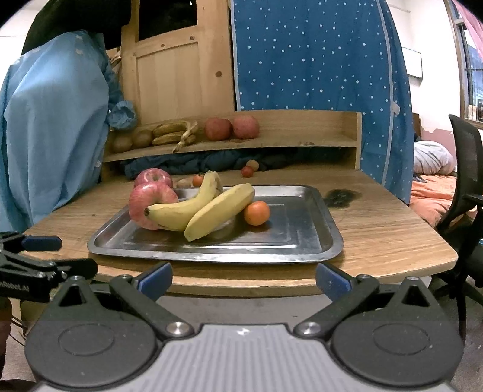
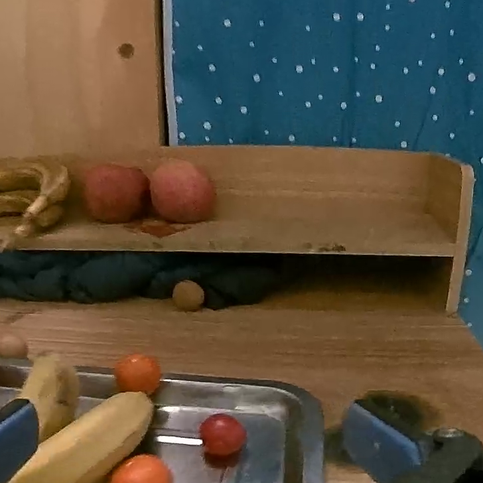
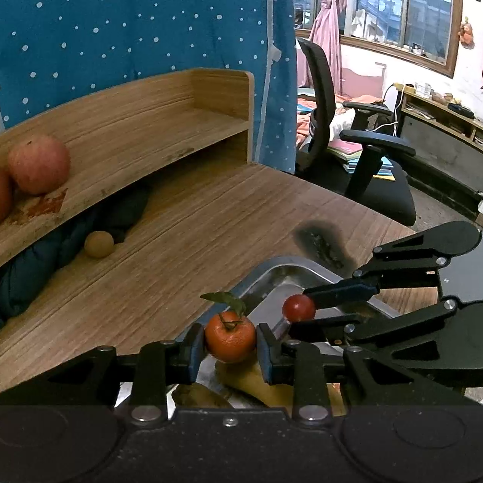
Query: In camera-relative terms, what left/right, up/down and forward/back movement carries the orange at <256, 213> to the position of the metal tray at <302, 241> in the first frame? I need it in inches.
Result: right 1.9 in / down 1.2 in / back 1.1 in
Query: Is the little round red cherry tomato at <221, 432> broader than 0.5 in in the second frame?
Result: yes
